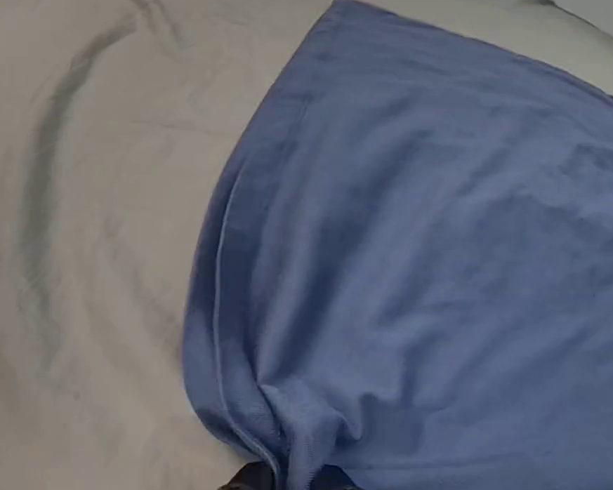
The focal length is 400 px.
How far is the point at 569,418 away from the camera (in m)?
0.147

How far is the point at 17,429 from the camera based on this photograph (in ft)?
0.367

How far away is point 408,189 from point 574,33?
885 mm

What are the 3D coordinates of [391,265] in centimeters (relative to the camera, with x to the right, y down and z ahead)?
(3.9, 0.9, 18.1)

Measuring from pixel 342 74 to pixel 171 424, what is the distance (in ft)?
0.868

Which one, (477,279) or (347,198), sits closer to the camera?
(477,279)

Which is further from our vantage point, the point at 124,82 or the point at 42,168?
the point at 124,82

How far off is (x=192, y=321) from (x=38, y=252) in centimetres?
8.6

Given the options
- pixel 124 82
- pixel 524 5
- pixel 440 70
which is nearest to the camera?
pixel 124 82

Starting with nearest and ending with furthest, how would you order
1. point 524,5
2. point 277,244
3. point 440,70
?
point 277,244, point 440,70, point 524,5

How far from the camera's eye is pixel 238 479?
98 millimetres

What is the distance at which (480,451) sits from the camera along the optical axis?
0.440 ft

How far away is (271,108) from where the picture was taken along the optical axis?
9.69 inches

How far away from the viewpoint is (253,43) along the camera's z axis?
32.0cm

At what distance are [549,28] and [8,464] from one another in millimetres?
974

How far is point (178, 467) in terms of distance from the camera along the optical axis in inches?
4.51

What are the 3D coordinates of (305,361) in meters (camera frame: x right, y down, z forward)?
(0.000, 0.045, 0.148)

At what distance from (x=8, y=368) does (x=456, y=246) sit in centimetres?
21.2

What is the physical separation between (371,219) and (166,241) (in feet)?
0.328

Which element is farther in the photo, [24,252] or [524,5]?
[524,5]

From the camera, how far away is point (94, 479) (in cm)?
10.7

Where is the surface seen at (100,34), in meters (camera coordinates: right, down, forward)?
(-0.199, -0.214, 0.328)

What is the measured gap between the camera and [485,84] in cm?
32.6
